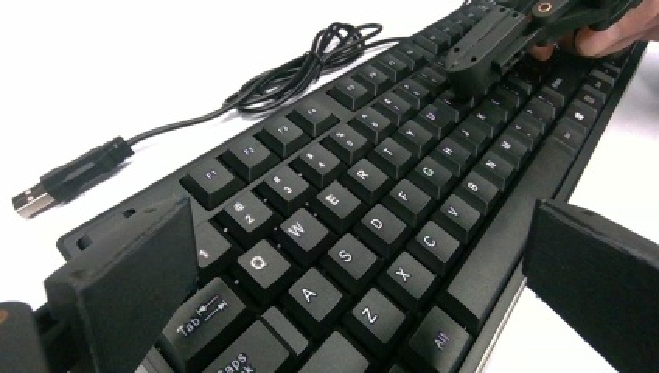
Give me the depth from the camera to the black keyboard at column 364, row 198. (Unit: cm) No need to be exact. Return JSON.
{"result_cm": 14}

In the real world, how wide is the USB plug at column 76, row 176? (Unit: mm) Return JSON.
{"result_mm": 13}

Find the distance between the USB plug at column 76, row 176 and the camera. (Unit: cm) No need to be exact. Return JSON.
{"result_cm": 14}

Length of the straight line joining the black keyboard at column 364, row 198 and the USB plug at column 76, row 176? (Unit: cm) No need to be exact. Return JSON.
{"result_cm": 12}

